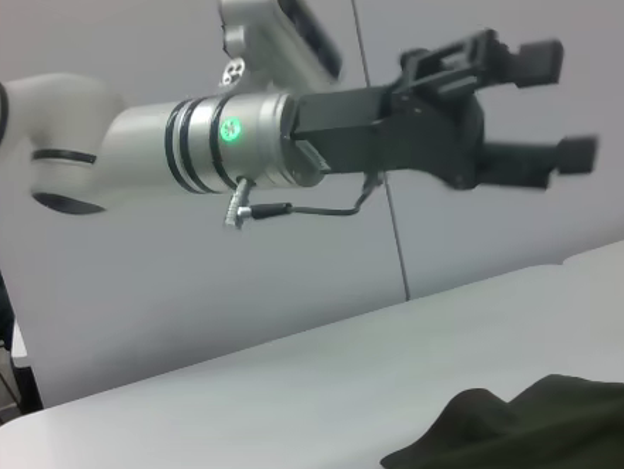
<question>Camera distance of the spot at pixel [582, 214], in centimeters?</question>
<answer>96.3 cm</answer>
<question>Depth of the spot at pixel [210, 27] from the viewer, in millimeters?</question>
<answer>807 mm</answer>
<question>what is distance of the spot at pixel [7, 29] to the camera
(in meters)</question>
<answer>0.762 m</answer>
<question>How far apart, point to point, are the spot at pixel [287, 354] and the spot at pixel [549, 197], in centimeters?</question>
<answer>34.3 cm</answer>
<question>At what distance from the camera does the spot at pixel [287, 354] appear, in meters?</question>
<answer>0.827 m</answer>
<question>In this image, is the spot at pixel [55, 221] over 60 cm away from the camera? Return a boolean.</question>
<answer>true</answer>
